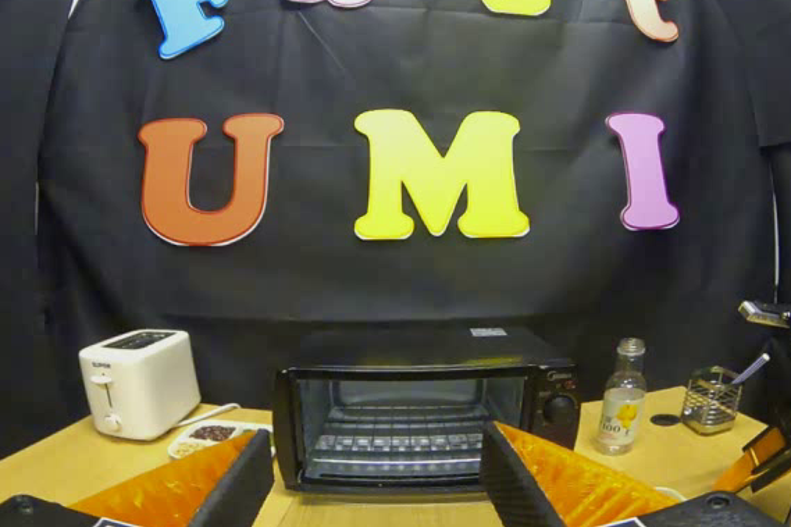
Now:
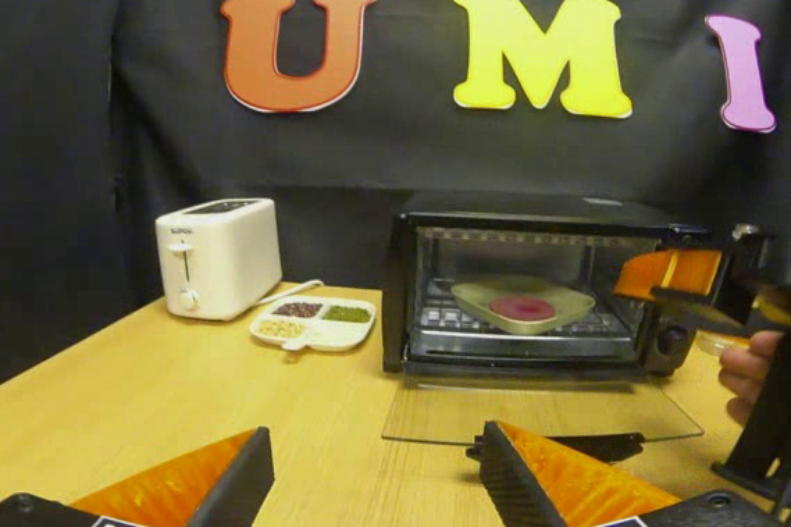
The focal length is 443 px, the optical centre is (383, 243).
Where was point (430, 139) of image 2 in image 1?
[334, 271]
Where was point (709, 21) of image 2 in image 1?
[611, 121]
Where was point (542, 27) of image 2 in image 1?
[441, 150]
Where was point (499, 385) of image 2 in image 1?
[386, 500]
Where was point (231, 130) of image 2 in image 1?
[148, 260]
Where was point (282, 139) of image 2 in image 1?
[196, 272]
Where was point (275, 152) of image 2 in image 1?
[190, 283]
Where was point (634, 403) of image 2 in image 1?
hidden
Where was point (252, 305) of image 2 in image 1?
[171, 427]
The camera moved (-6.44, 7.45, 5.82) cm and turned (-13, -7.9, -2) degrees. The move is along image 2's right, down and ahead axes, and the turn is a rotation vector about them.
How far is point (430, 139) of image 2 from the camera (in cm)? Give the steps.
Same point in image 1: (334, 271)
Lens distortion: too large to triangulate
Estimated depth ≈ 78.1 cm
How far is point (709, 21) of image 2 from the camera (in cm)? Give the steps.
Same point in image 1: (611, 121)
Lens distortion: too large to triangulate
Estimated depth ≈ 61.4 cm
